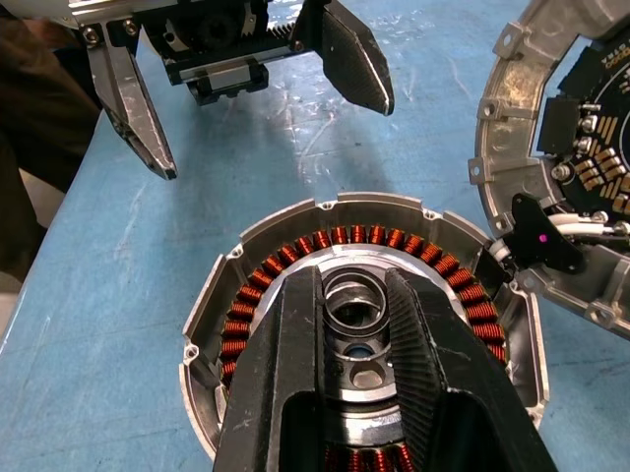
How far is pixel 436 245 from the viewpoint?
121 mm

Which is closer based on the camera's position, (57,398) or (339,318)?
(339,318)

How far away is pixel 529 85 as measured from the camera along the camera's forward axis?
0.329 feet

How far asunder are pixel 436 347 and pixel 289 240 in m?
0.06

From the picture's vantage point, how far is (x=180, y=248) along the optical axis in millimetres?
167

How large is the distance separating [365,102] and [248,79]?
0.06m

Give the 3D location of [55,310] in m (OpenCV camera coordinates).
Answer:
(-0.100, 0.028, 0.153)

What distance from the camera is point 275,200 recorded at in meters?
0.18

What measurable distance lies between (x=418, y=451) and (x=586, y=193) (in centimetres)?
7.5

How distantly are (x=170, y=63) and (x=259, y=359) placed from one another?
0.446ft

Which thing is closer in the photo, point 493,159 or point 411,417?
point 411,417

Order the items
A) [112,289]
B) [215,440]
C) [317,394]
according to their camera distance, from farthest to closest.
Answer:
[112,289]
[215,440]
[317,394]

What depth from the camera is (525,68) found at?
3.93 inches

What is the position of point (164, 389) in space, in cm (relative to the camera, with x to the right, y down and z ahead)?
(-4.8, 5.0, 12.9)

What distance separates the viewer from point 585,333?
5.11 inches

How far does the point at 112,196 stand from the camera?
7.50 inches

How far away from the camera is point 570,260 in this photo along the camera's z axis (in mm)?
97

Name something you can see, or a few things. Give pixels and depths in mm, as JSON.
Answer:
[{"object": "silver hub", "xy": [356, 296], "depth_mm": 103}]
